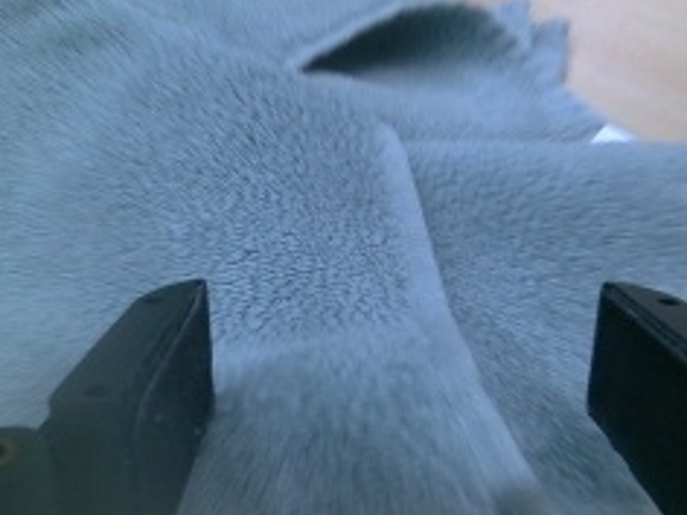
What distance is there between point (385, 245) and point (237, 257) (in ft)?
0.114

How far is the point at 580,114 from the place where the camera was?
0.210m

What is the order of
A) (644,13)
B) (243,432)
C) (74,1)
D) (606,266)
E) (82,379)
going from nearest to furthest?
(82,379) → (243,432) → (606,266) → (74,1) → (644,13)

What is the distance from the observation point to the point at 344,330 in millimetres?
131

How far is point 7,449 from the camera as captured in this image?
0.063 metres

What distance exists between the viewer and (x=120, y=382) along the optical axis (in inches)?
2.84

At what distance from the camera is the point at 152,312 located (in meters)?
0.091

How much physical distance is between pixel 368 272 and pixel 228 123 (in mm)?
58

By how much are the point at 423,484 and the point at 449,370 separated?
26mm

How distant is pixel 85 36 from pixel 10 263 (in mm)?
69

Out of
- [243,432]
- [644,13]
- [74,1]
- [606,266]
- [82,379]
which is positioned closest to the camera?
[82,379]

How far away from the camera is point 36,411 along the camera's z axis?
130mm

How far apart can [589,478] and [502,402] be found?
23mm

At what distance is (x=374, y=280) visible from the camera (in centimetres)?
14.1

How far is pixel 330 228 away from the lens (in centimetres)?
15.2

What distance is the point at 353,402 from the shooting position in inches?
4.44

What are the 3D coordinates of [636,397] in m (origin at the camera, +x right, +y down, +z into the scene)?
(0.042, 0.020, 0.089)

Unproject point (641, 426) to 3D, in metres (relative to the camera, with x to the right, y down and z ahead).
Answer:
(0.042, 0.024, 0.087)

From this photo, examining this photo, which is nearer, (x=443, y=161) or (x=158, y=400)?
(x=158, y=400)

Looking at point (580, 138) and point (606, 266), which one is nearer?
point (606, 266)

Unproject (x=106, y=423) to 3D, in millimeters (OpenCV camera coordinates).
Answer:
(-25, 18, 66)

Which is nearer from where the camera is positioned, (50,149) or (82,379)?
(82,379)
